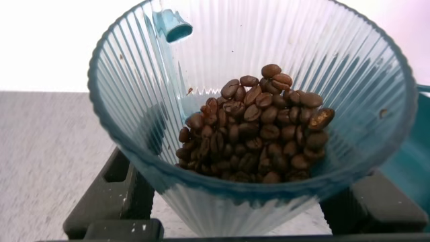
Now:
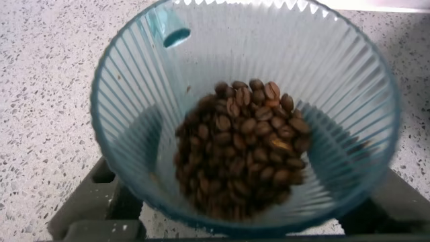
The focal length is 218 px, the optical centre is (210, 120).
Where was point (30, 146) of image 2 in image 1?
hidden
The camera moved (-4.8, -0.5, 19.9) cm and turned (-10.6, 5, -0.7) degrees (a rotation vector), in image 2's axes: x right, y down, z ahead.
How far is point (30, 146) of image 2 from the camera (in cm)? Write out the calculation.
Match in image 1: hidden, so can't triangulate
Depth by eye: about 16.9 cm
